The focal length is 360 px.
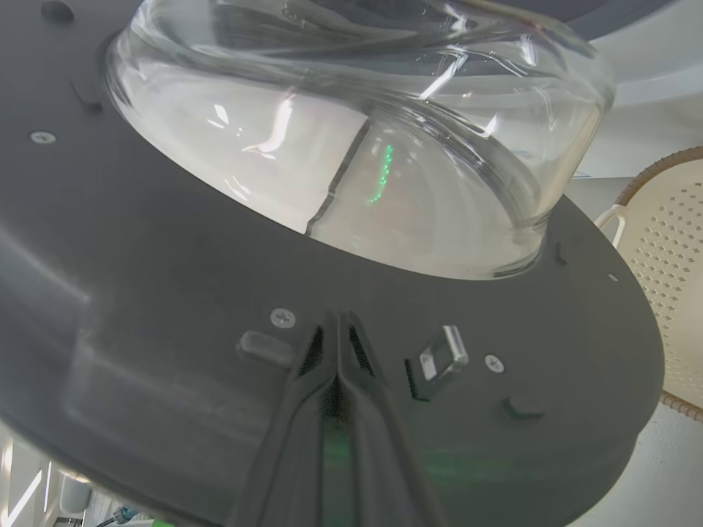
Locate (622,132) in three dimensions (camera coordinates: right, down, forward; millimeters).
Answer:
(303, -146, 427)

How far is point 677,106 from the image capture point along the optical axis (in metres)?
0.338

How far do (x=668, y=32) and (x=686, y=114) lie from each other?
0.354 feet

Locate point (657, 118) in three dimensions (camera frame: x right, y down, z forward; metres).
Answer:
(0.299, -0.142, 0.374)

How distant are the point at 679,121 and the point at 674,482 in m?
0.406

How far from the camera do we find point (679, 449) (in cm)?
42.4

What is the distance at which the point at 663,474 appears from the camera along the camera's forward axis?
42.9 centimetres

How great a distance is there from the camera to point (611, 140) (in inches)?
18.19

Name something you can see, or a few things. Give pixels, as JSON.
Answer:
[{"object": "glass bowl", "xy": [369, 147]}, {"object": "latch", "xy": [439, 358]}]

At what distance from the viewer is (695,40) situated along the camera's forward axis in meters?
0.272

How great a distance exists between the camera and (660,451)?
44.1 centimetres

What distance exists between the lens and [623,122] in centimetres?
40.5

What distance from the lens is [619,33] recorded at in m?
0.294
